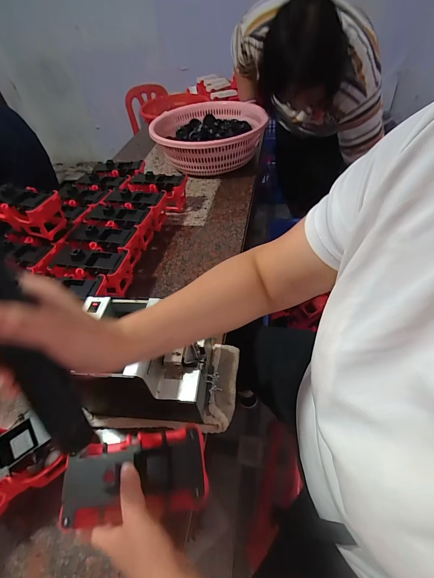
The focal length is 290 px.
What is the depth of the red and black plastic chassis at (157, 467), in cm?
32.4
